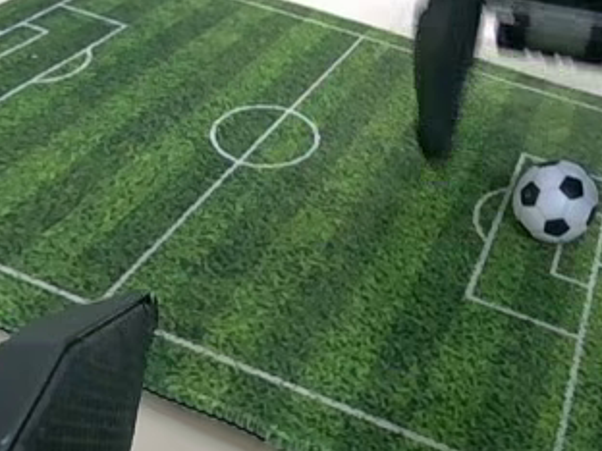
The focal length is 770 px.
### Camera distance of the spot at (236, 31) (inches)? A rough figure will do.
Around 12 in.

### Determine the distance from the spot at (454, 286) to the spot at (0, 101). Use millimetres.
Roughly 148 mm in a straight line.

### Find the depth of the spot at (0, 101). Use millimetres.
The spot at (0, 101) sits about 238 mm away.

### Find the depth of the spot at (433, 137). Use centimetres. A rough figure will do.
About 22 cm from the camera.

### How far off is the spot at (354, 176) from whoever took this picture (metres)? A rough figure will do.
Around 0.23 m.

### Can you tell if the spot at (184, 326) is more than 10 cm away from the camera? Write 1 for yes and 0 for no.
1

